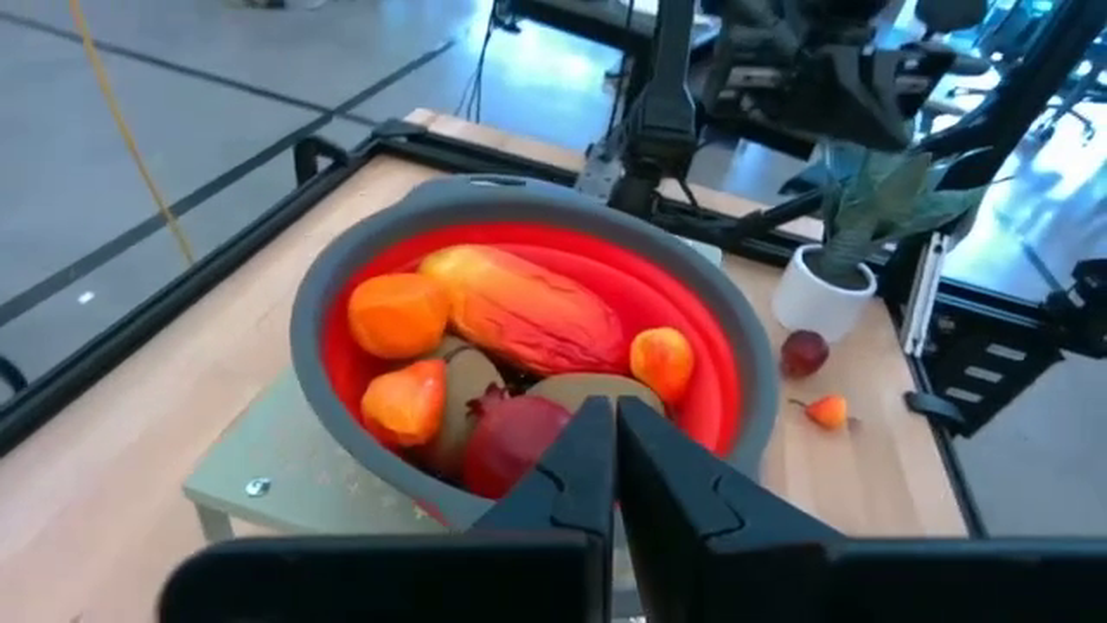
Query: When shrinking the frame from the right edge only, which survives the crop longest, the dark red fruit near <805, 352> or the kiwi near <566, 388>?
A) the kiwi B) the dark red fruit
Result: A)
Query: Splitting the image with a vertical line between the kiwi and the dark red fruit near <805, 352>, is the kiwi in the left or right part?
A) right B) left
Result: B)
